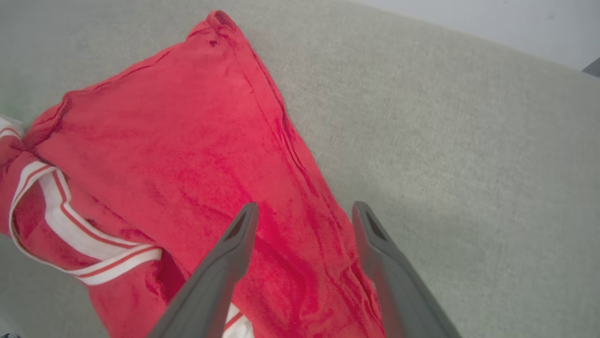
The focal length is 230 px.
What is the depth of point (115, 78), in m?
0.245
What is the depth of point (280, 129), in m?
0.211
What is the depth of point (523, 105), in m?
0.215
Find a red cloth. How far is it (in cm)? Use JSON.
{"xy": [187, 141], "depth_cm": 21.7}
